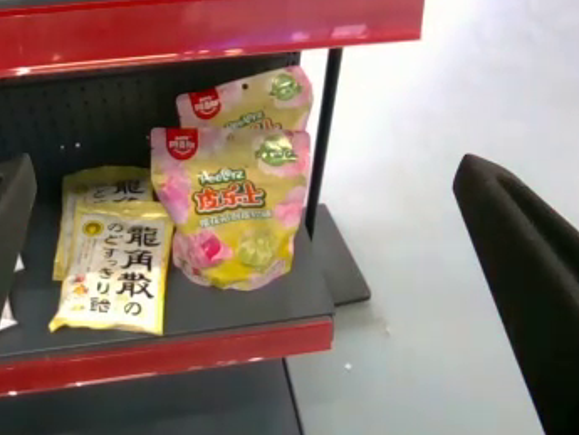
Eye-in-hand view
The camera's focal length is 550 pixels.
Question: Need the closer of the yellow sachet at <113, 254> and the point at <202, 17> to the camera.
Answer: The point at <202, 17>.

Question: The point at <239, 377> closer than 200 cm to the lens? Yes or no?
Answer: Yes.

Question: Is the point at <383, 403> set back farther from the camera than the point at <465, 89>? Yes or no?
Answer: No.

Question: Is the point at <401, 424> out past 61 cm from the camera? Yes or no?
Answer: Yes.

Question: Please tell me the depth of the point at <368, 209> as seen from the camera. Give it in centimeters.
Answer: 151.0 cm.

Question: how far away is the point at <76, 264> from the camera in this shot
Give it in centimeters.
Answer: 66.1 cm.

Question: Straight-line distance, the point at <401, 424> to the point at <465, 89>, in centimeters?
Answer: 113.9 cm.

Question: how far apart the point at <239, 377> and the yellow sachet at <113, 254>
Give it in centimeters.
Answer: 47.3 cm.

